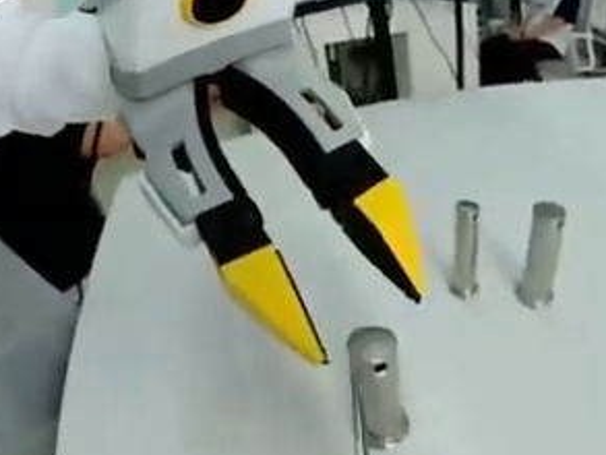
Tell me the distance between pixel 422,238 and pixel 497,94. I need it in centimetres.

Roughly 39.4cm

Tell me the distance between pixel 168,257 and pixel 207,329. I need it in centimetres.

Roughly 11.0cm

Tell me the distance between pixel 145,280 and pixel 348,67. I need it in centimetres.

Roughly 242.6cm

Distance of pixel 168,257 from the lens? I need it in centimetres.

Roughly 36.7cm

